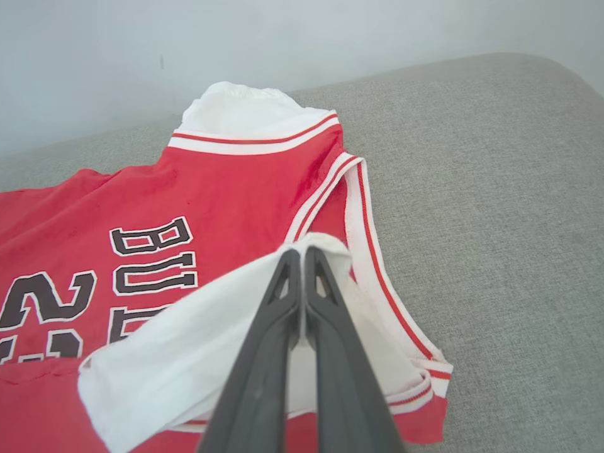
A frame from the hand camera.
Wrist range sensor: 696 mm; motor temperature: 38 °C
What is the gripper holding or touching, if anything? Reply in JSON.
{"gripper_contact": "white part of a red and white jersey"}
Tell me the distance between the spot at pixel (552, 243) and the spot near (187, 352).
23.2 cm
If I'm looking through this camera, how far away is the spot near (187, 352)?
12.3 cm
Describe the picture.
A gripper is at a red and white jersey with dark lettering, partly folded over on a grey surface in front of a pale background.
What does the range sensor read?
696 mm
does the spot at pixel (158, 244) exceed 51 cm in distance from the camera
no
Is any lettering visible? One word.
Yes
